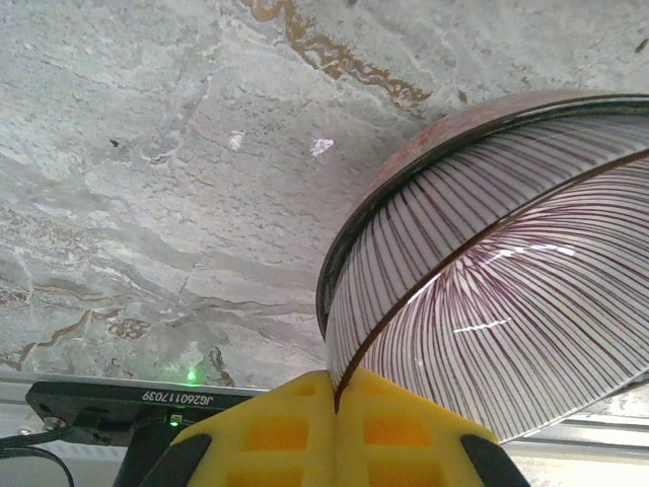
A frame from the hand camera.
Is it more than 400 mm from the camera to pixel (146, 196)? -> No
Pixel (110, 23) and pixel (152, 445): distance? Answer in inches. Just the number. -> 9
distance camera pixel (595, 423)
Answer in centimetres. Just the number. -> 26
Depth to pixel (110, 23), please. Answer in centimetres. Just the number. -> 12
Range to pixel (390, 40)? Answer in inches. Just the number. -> 5
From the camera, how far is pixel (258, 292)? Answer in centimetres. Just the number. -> 19
